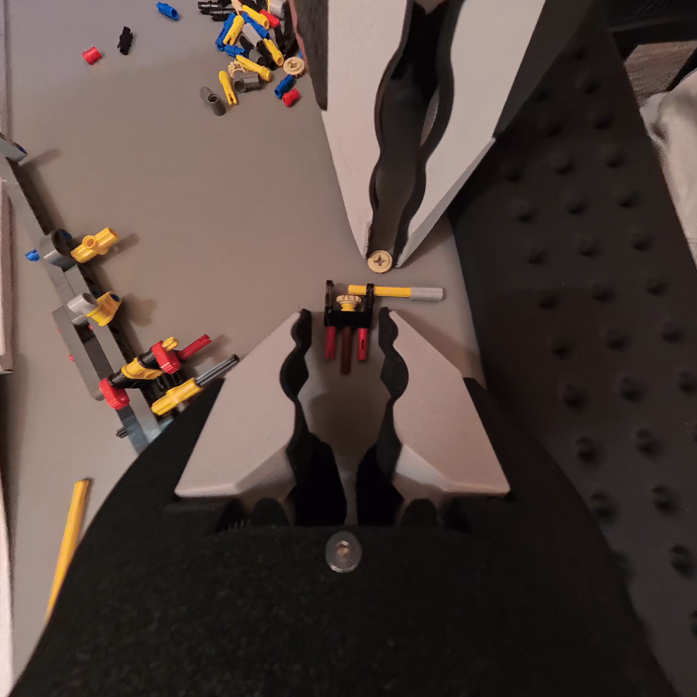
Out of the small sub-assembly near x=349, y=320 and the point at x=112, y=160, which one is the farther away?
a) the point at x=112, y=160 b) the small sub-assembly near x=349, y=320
a) the point at x=112, y=160
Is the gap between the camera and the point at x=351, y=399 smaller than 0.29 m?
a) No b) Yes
b) Yes
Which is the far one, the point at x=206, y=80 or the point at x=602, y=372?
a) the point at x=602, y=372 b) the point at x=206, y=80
b) the point at x=206, y=80
